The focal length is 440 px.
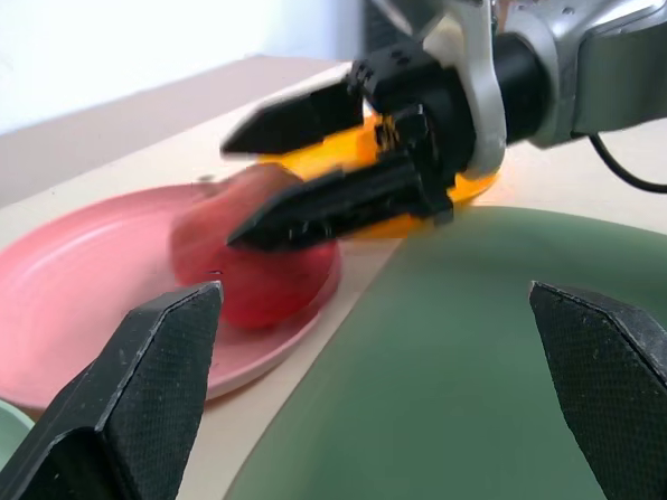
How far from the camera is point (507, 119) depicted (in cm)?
19.0

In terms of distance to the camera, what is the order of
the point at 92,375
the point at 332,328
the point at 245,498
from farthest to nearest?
the point at 332,328 → the point at 245,498 → the point at 92,375

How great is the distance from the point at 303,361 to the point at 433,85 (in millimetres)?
146

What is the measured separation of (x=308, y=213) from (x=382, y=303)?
0.329ft

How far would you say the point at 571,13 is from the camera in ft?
0.60

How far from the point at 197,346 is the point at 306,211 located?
0.349 feet

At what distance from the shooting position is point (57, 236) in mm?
307

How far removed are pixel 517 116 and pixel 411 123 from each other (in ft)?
0.18

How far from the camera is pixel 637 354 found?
6.6 cm

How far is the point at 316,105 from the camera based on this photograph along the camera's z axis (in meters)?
0.22

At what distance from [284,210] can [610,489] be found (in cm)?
14.4

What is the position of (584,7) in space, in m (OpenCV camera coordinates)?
(0.105, -0.102, 0.183)

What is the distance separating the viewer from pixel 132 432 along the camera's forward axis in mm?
61

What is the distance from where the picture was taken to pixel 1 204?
15.83 inches

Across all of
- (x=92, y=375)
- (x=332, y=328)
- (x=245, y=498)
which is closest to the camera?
(x=92, y=375)

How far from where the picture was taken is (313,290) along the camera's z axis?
0.783ft

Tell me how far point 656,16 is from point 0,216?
0.47 m

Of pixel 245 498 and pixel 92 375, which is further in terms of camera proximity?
pixel 245 498

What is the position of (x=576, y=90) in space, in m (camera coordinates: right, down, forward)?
(0.106, -0.070, 0.191)

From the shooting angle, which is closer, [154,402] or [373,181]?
[154,402]

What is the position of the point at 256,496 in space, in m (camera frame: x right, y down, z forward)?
(-0.031, 0.099, 0.173)

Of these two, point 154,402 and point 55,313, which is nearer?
point 154,402

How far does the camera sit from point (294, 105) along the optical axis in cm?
22.0
